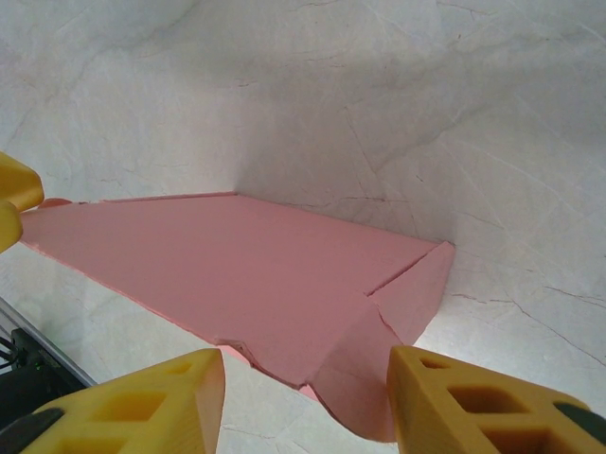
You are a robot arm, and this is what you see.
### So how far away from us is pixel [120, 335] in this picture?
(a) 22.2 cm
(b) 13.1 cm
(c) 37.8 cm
c

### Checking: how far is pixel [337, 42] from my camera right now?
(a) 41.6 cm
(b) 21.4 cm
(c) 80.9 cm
b

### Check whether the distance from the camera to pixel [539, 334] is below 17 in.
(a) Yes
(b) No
a

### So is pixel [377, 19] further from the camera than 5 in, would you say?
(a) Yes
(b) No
a

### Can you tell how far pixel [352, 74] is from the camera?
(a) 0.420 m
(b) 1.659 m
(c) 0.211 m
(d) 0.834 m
c

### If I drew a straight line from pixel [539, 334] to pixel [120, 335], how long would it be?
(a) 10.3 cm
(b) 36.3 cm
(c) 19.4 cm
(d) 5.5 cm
b

